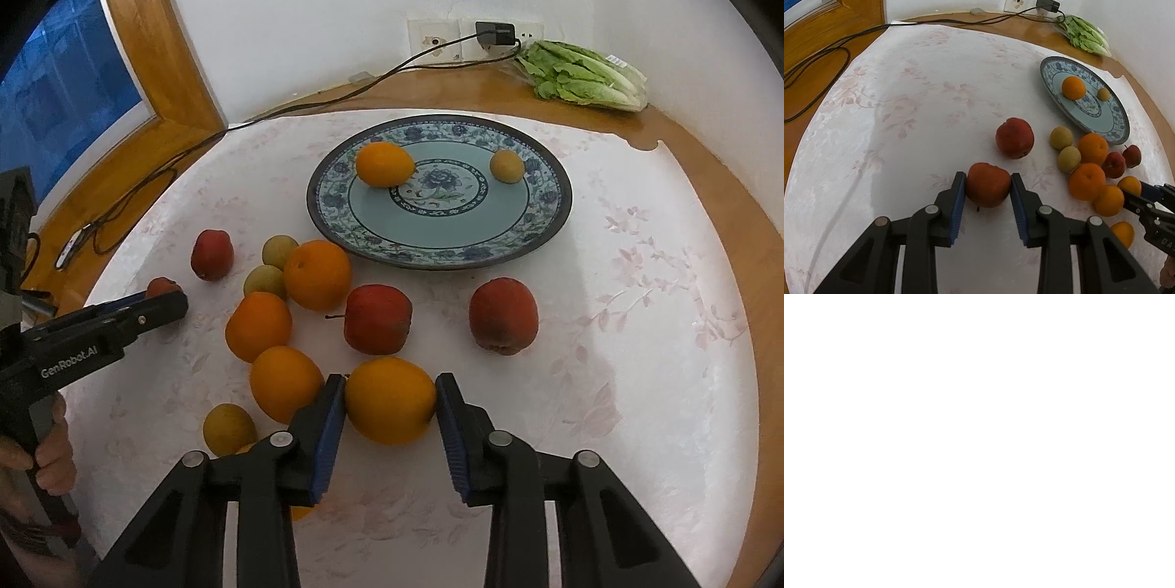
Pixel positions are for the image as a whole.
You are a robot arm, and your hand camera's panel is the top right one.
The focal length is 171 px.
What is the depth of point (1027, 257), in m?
0.104
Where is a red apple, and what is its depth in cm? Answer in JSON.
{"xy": [988, 190], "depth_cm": 10.2}
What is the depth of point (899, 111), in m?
0.151
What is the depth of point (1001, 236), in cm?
11.0
